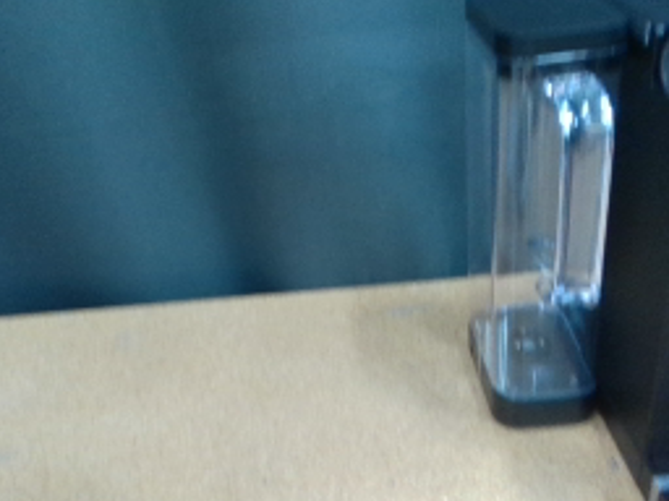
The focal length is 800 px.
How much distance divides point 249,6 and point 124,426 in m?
0.355

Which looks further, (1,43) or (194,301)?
(194,301)

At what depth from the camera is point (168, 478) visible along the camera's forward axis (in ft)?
1.924

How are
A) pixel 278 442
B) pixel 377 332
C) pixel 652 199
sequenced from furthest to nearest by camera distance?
pixel 377 332, pixel 278 442, pixel 652 199

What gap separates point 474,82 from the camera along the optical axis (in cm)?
53.6

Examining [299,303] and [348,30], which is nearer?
[348,30]

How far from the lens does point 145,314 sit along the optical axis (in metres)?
0.770

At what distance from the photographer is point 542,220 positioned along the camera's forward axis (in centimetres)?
50.3

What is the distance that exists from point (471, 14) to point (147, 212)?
37.0 cm

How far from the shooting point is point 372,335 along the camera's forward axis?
28.22 inches

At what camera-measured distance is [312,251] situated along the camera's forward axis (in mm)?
771

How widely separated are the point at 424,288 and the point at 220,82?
27.3cm

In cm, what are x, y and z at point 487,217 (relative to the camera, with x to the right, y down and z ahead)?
(10.3, -2.2, 54.3)

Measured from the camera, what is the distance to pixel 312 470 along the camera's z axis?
22.95 inches

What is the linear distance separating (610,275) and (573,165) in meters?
0.124

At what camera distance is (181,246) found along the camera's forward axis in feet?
2.520

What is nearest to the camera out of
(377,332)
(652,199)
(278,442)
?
(652,199)

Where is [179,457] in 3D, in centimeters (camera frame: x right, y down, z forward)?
(-11.7, 15.6, 60.3)

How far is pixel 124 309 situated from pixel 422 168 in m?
0.320

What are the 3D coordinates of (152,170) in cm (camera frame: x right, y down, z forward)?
(-16.6, -7.3, 72.8)

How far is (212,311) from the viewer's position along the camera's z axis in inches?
30.16

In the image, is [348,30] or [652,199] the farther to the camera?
[348,30]

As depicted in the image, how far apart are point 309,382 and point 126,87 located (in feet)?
0.978
